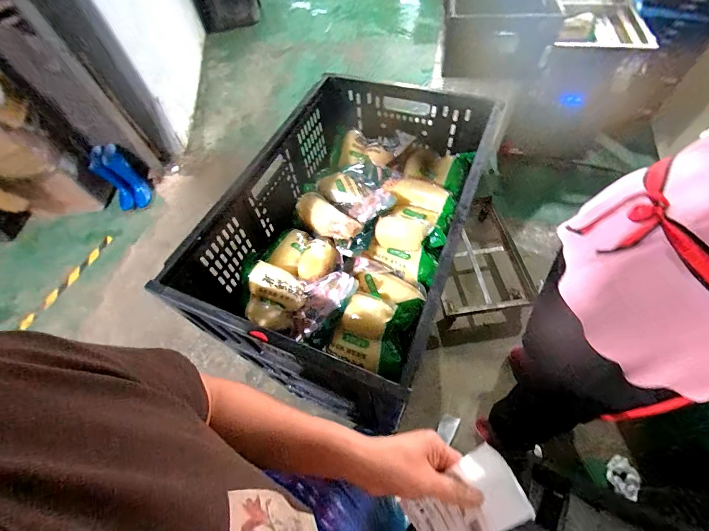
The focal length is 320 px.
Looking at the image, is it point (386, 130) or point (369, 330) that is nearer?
point (369, 330)

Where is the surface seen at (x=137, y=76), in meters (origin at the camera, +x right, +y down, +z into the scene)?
(-1.241, -1.078, 1.816)

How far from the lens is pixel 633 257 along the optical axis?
51.4 centimetres

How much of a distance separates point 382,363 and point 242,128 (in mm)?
2266

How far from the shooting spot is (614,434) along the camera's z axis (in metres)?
1.156

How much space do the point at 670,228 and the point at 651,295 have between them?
10.6cm

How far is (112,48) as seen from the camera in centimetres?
155.9

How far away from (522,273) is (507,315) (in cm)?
21.2

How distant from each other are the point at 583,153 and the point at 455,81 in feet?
2.664

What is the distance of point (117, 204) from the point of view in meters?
2.082

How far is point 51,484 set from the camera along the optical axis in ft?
0.486

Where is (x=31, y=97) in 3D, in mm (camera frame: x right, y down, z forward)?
(-1583, -823, 1557)

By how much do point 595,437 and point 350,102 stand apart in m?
1.445

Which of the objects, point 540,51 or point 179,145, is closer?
point 540,51

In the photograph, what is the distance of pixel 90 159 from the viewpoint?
72.00 inches

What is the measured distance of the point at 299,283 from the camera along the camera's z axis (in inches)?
23.73

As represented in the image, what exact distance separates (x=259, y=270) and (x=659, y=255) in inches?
25.71

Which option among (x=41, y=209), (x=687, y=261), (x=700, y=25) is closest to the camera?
(x=687, y=261)

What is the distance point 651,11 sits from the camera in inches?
56.94

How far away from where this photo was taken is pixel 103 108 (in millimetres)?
1828

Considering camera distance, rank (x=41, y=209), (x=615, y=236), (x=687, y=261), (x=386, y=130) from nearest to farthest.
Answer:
(x=687, y=261)
(x=615, y=236)
(x=386, y=130)
(x=41, y=209)

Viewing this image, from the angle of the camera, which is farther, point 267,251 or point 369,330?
point 267,251

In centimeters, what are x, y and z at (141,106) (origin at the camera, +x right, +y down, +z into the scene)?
(-132.9, -99.3, 198.7)
